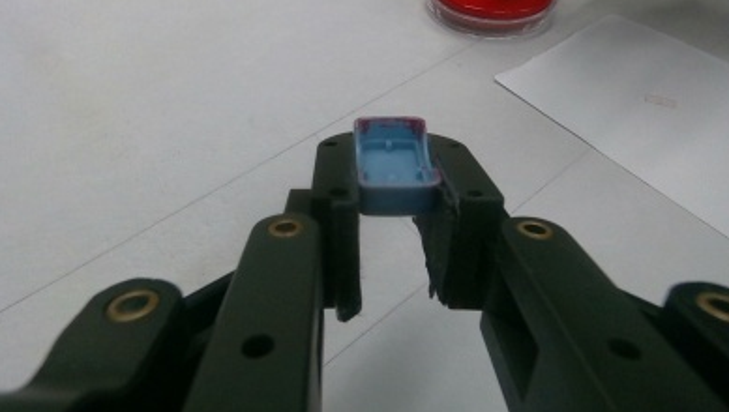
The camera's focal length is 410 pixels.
<question>Is the surface at (x=319, y=51) farther from the camera than the surface at (x=555, y=141)? Yes or no?</question>
<answer>Yes.</answer>
<question>Is the surface at (x=255, y=49) farther from the camera than the surface at (x=113, y=150)? Yes or no?</question>
<answer>Yes.</answer>
<question>Please compute the straight-line distance between the surface at (x=113, y=150) and the surface at (x=102, y=161). (Unit: centimeters)</question>
<answer>0.8 cm.</answer>
<question>How far back from the lens is the surface at (x=190, y=139)? (Unit: centimeters)</question>
<answer>20.2 cm.</answer>
<question>Tell me the distance from the camera to the surface at (x=355, y=100). (Unit: centimeters)</question>
<answer>21.6 cm.</answer>
<question>Checking: how far is the surface at (x=102, y=161) from my camera right now? (Unit: centimeters)</question>
<answer>19.4 cm.</answer>
